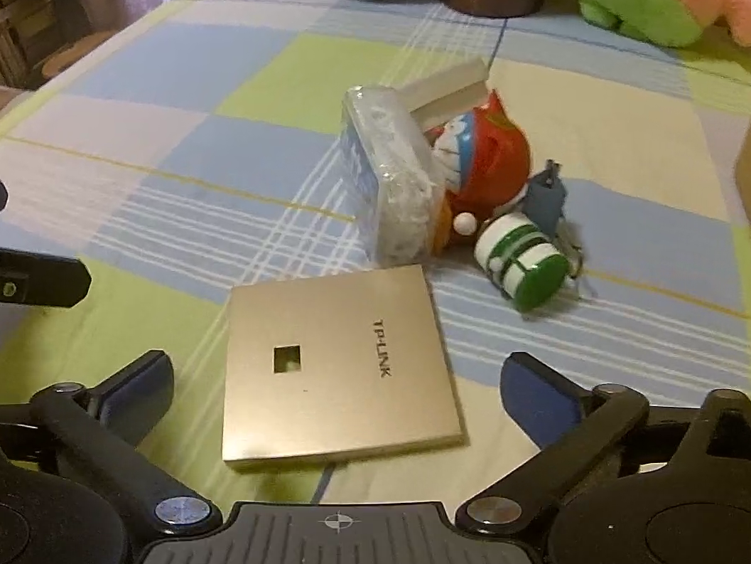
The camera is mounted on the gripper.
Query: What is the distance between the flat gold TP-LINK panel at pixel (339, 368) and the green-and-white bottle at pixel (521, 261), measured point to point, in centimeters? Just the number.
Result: 8.6
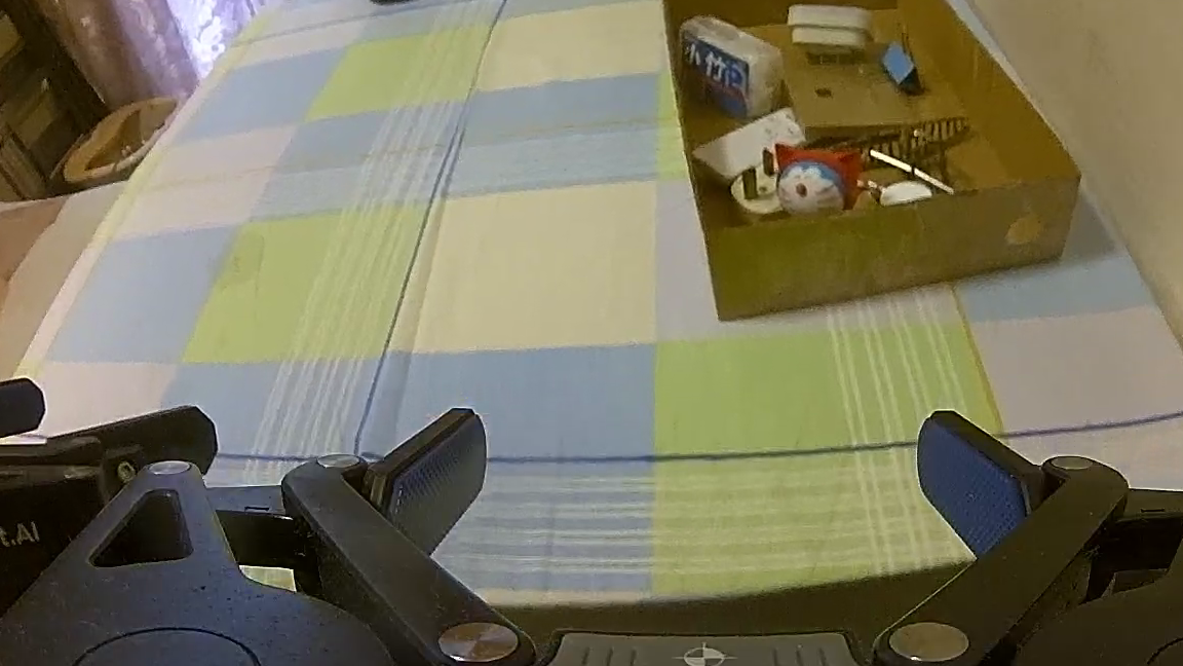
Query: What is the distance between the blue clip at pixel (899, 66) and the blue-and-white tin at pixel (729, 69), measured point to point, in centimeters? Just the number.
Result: 13.0
